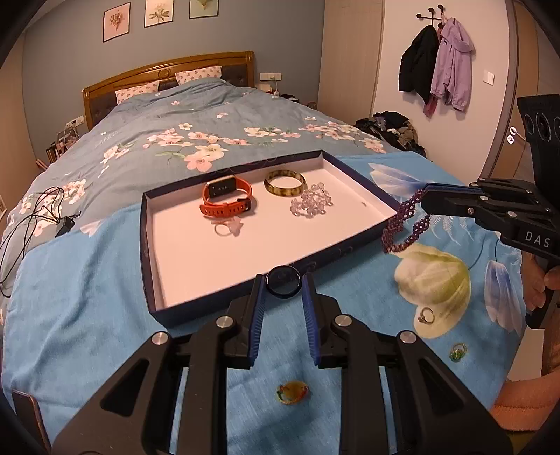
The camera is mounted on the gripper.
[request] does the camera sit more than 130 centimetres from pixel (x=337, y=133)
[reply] no
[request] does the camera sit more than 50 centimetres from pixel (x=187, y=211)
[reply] no
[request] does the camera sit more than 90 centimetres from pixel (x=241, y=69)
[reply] yes
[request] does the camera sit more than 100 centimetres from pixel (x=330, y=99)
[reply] yes
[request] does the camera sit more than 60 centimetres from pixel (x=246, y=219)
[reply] no
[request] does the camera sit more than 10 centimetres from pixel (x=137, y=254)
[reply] yes
